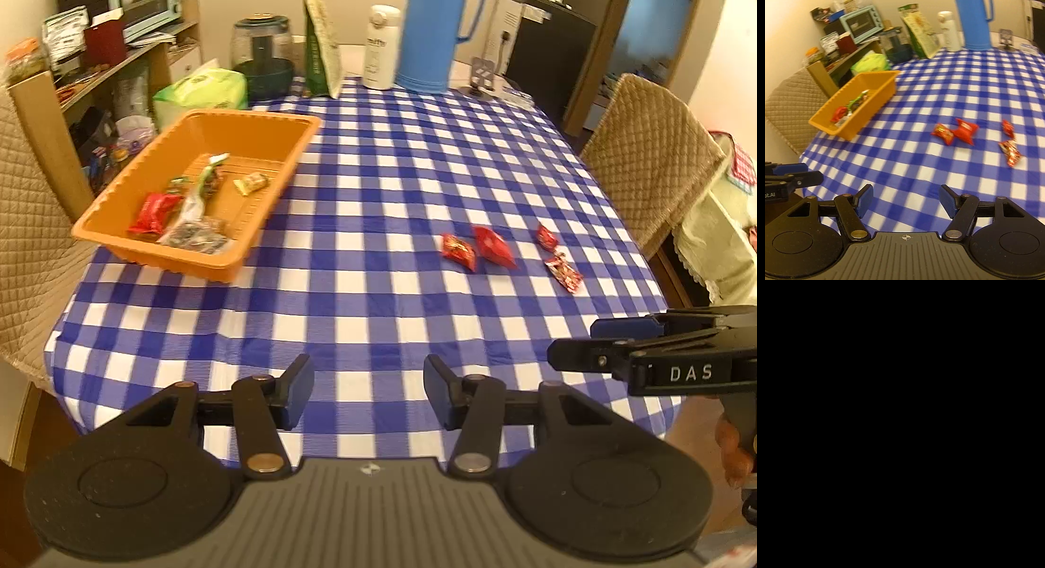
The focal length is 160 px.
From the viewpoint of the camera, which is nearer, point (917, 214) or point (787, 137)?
point (917, 214)

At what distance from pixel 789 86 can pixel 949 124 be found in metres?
0.993

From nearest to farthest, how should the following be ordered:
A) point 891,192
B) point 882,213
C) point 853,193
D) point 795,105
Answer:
point 882,213, point 891,192, point 853,193, point 795,105

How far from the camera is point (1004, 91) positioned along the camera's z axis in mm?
354

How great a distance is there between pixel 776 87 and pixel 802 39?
561 mm

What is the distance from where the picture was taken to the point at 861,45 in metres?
1.096

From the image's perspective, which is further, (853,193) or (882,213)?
(853,193)

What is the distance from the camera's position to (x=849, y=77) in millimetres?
1269

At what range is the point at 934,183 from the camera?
26.7cm

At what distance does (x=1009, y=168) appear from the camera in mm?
235

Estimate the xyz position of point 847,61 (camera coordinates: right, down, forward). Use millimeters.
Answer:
(-538, -744, 1337)

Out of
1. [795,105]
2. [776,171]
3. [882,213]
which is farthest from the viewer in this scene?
[795,105]

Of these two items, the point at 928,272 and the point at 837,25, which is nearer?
the point at 928,272

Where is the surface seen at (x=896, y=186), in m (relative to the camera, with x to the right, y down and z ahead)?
(-0.016, 0.084, 0.287)

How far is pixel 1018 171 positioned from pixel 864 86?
55.8cm

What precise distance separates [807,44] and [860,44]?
1.529 feet

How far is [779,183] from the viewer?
114 millimetres

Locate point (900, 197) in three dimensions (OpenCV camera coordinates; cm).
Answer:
(-0.9, 10.0, 26.9)

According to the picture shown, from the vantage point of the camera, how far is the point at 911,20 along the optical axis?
53.2cm

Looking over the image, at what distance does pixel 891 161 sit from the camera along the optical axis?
1.074 feet

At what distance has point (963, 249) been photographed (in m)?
0.045

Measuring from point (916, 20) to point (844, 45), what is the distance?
66.3 cm

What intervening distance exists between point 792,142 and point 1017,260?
3.685 ft
